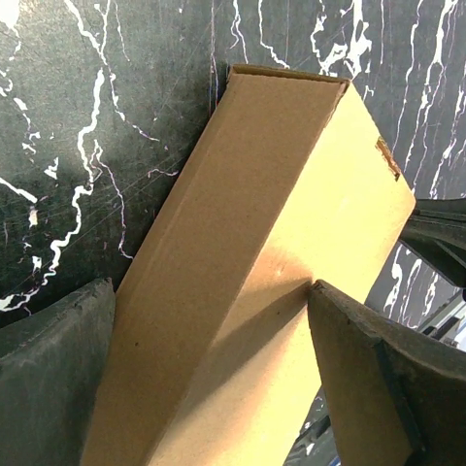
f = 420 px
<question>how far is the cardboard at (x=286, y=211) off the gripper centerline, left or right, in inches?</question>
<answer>0.9 inches right</answer>
